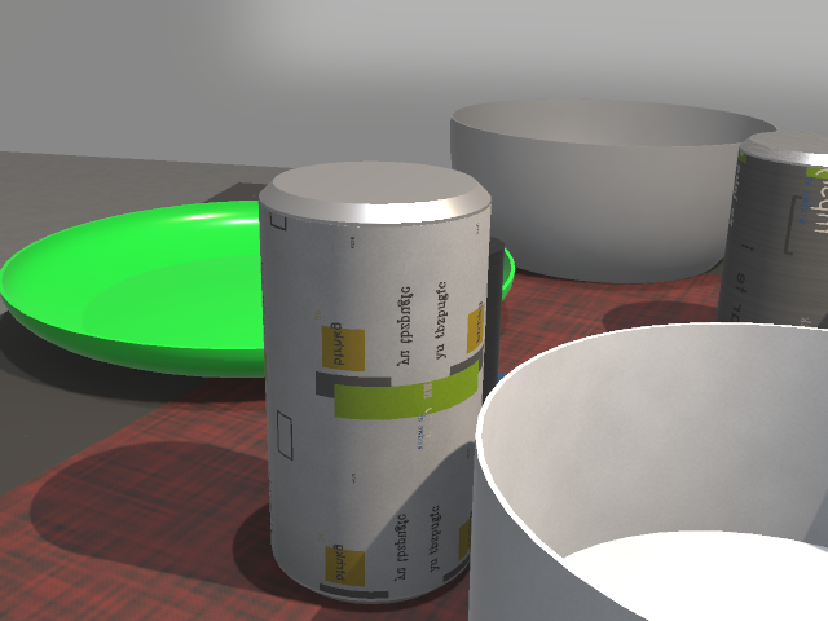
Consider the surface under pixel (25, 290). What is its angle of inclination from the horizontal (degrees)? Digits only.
40
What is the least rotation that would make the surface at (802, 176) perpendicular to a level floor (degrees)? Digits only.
0
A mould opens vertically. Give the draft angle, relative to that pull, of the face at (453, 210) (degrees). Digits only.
44
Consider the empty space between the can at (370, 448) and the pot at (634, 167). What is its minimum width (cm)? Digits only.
25.5
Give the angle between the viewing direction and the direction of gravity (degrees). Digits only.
70
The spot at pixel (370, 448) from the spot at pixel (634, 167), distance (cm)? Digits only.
32.5
